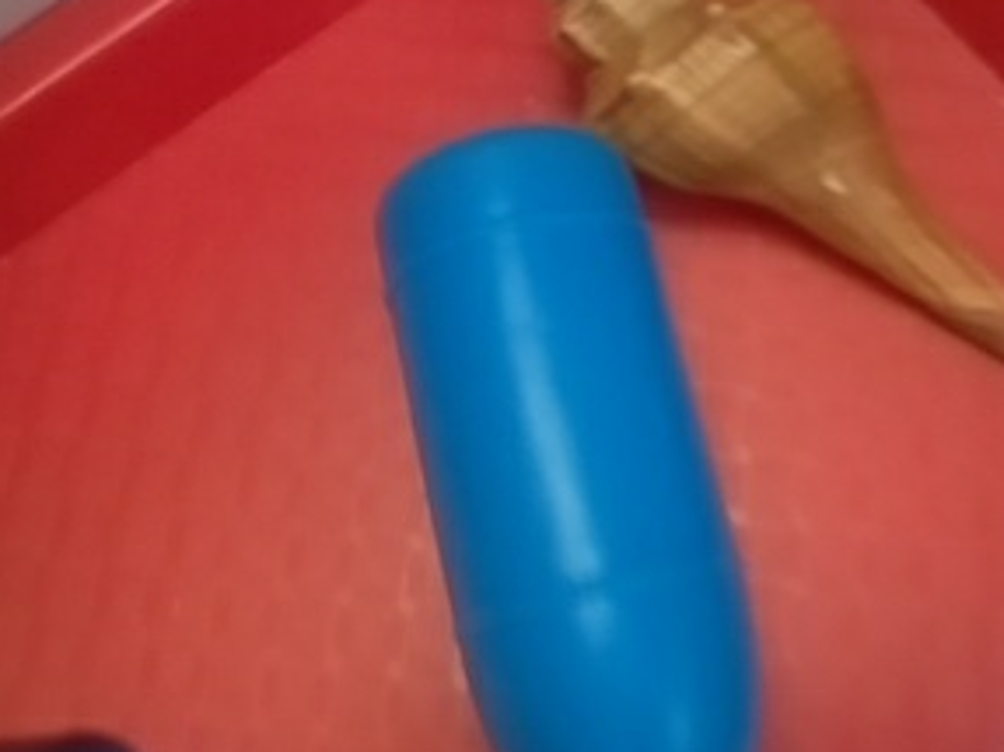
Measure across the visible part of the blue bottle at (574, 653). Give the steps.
True size ≈ 3.2 cm
Edges: (469, 680), (748, 611)
Apparent size = sqrt((748 - 469)^2 + (680 - 611)^2) = 287 px
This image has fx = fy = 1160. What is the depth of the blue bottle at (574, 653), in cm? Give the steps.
Depth = focal length * true size / apparent size = 1160 * 3.2 / 287 = 12.9 cm
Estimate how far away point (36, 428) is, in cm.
15.4
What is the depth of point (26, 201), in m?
0.158
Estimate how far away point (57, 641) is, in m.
0.147
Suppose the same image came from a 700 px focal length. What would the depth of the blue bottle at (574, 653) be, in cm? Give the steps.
Depth = focal length * true size / apparent size = 700 * 3.2 / 287 = 7.8 cm
